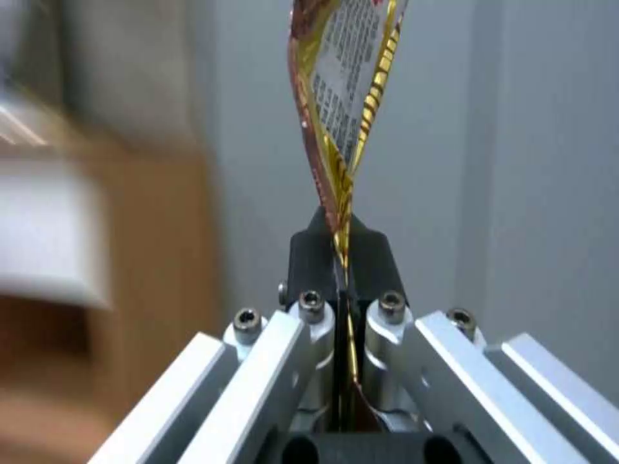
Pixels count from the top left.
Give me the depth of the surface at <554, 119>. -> About 512 mm.
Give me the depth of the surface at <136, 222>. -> About 441 mm.
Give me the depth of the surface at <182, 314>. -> About 540 mm.
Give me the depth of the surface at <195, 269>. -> About 572 mm.
